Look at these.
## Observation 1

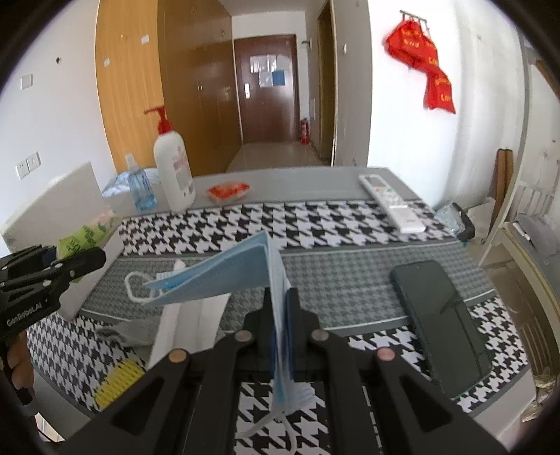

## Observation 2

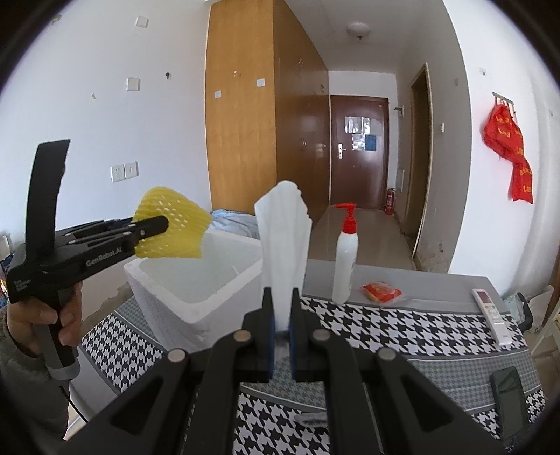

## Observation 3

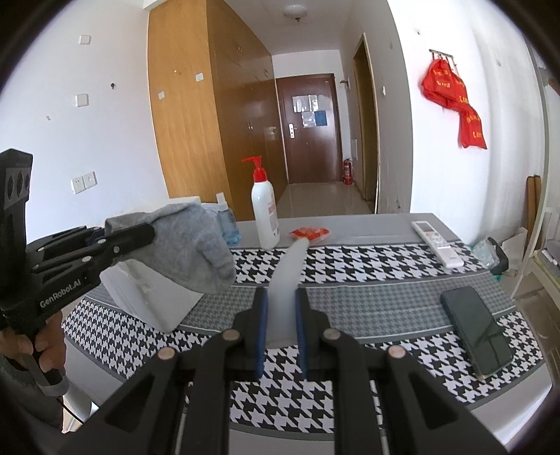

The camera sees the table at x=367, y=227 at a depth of 0.499 m.
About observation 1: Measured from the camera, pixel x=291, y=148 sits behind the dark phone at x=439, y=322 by 3.000 m.
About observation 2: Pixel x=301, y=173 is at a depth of 1.956 m.
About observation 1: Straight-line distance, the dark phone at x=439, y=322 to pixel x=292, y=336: 0.178 m.
